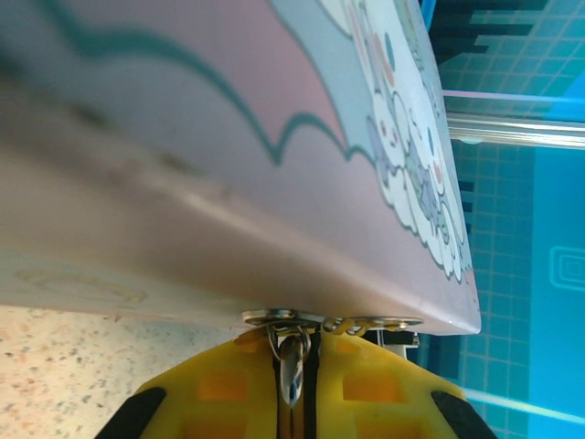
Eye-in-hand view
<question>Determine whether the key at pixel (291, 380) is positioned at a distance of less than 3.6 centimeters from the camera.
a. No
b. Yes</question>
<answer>a. No</answer>
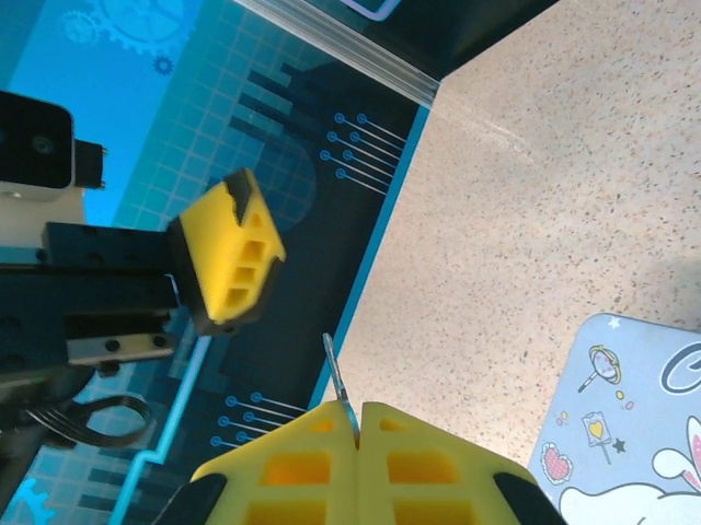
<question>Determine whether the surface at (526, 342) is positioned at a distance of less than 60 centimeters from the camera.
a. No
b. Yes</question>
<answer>b. Yes</answer>
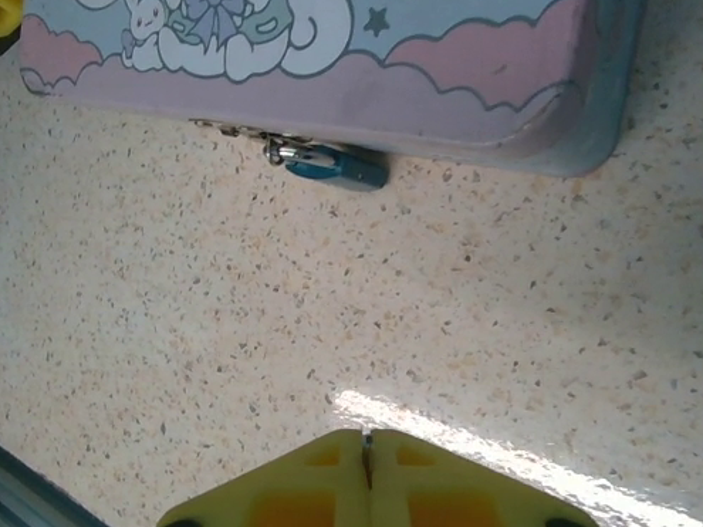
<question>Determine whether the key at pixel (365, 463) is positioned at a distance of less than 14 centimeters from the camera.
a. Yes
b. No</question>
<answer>a. Yes</answer>
